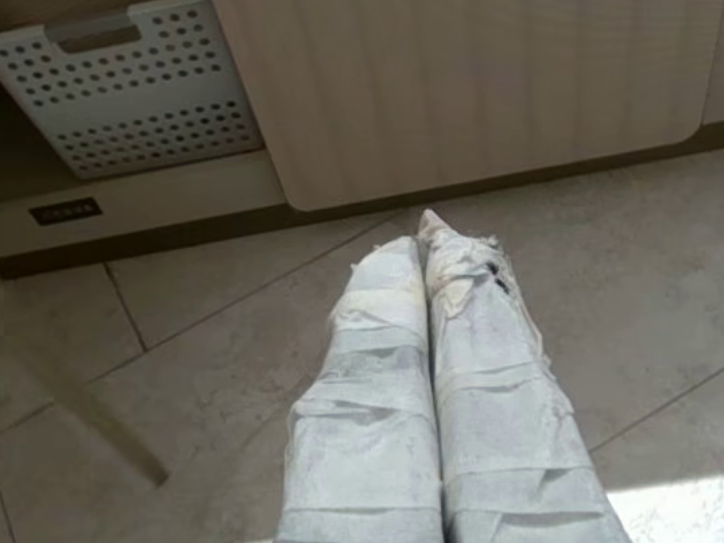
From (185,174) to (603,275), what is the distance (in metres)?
0.428

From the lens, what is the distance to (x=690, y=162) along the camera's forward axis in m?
0.909

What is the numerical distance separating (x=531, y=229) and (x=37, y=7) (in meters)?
0.519

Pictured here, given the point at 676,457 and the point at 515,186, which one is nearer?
the point at 676,457

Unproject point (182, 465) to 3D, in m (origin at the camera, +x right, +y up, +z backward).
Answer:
(-0.169, -0.183, -0.814)

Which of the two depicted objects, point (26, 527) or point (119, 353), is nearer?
point (26, 527)

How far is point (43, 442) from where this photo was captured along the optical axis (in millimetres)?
858

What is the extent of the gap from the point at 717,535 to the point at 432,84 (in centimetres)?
44.9

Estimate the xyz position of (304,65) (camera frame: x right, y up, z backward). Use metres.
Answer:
(-0.049, 0.177, -0.755)

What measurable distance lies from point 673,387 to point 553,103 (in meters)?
0.280

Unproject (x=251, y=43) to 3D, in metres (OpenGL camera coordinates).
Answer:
(-0.092, 0.190, -0.732)

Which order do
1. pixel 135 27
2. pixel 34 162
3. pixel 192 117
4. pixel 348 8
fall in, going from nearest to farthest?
pixel 348 8, pixel 135 27, pixel 192 117, pixel 34 162

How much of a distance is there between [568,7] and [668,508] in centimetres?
42.1

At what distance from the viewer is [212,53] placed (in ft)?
2.699

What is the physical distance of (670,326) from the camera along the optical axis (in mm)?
803

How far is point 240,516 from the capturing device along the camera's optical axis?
30.45 inches

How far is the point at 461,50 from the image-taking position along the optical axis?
75.5 cm

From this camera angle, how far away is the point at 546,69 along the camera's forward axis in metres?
0.779

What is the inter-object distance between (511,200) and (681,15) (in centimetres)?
25.6

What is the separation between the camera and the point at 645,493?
0.716 metres

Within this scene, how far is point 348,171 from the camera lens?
0.863 metres

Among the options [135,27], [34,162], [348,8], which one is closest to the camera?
[348,8]

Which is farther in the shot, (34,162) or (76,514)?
(34,162)
